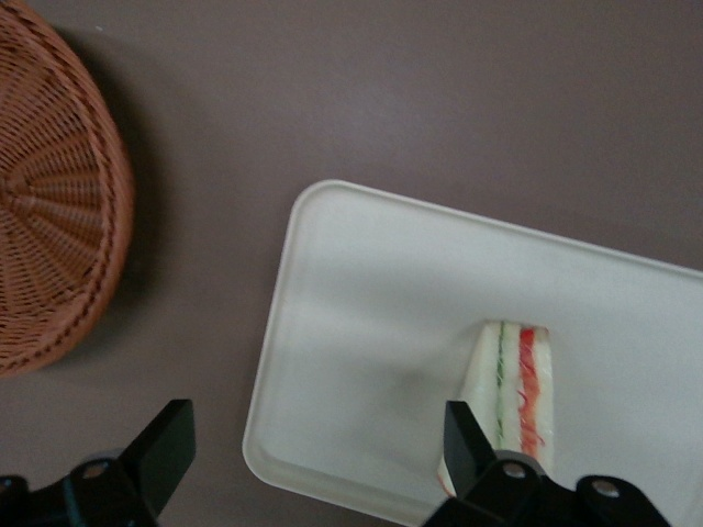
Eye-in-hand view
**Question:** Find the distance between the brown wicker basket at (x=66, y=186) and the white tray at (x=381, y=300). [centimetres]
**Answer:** 26.6

